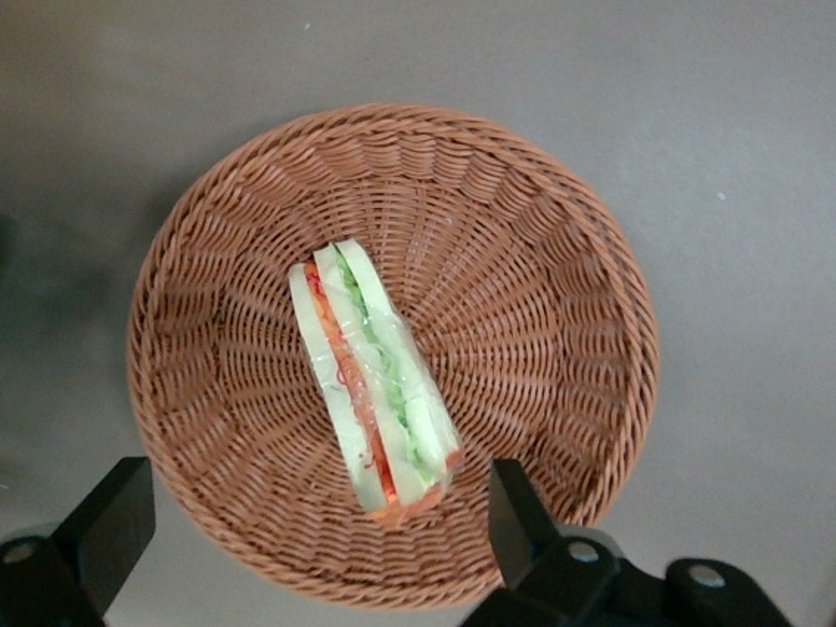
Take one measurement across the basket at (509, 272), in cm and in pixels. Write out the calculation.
True size ≈ 29.2 cm
Opposite edges: (174, 496), (606, 208)
Apparent size = √((606 − 174)² + (496 − 208)²) = 519 px
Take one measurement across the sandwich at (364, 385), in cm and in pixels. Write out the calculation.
True size ≈ 5.1 cm
Opposite edges: (325, 402), (422, 361)
Apparent size = √((422 − 325)² + (402 − 361)²) = 105 px
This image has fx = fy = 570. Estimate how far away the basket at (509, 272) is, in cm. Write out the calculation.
Depth = focal length × true size ÷ apparent size = 570 × 29.2 ÷ 519 = 32.1 cm
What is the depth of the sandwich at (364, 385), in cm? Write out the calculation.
Depth = focal length × true size ÷ apparent size = 570 × 5.1 ÷ 105 = 27.7 cm
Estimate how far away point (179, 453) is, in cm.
34.0
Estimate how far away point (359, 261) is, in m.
0.32
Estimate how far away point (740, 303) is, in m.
0.35
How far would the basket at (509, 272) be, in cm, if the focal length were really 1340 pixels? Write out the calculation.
Depth = focal length × true size ÷ apparent size = 1340 × 29.2 ÷ 519 = 75.4 cm
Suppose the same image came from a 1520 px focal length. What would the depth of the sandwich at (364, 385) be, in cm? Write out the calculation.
Depth = focal length × true size ÷ apparent size = 1520 × 5.1 ÷ 105 = 73.8 cm
